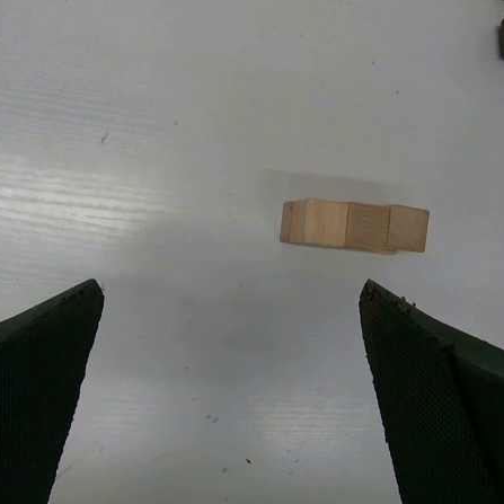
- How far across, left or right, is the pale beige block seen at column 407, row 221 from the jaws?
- 4.6 inches to the right
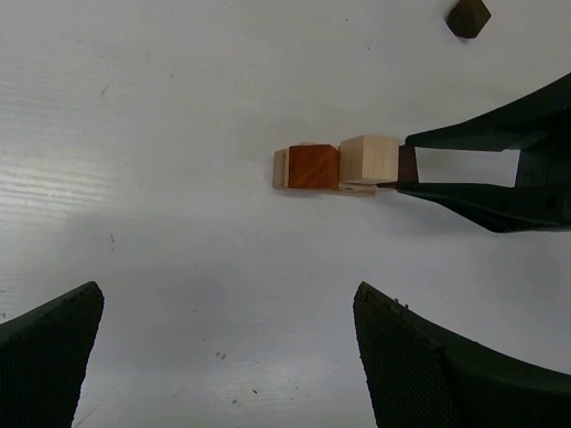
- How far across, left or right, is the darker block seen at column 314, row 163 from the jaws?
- 2.1 inches to the right
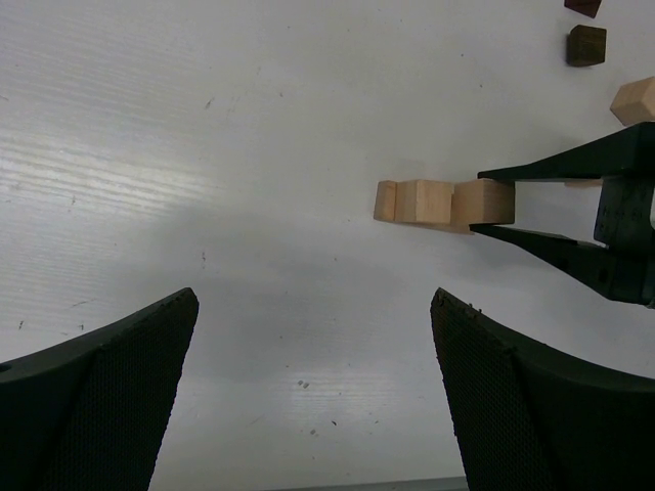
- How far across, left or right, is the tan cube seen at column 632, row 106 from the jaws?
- 11.7 inches to the right
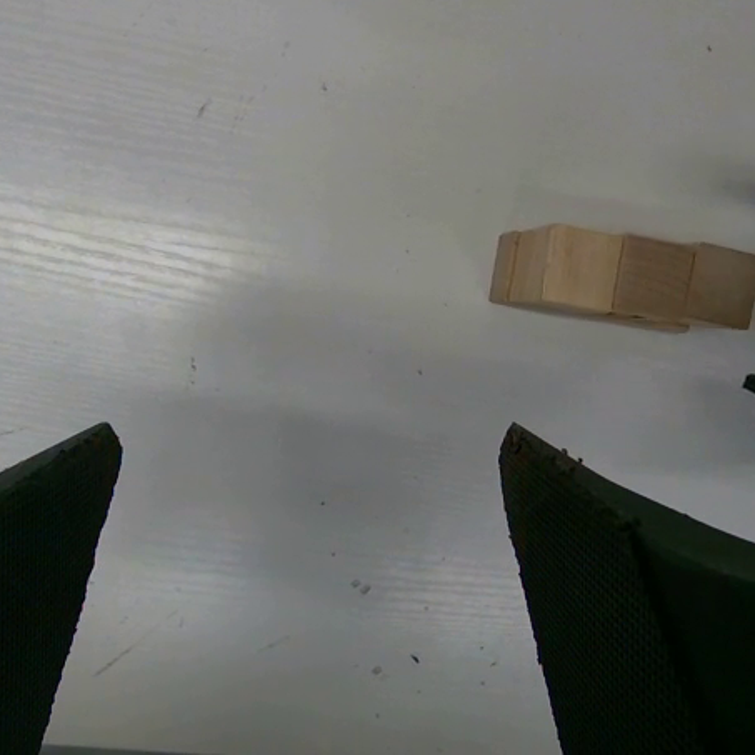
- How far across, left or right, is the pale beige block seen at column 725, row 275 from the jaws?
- 6.3 inches to the right
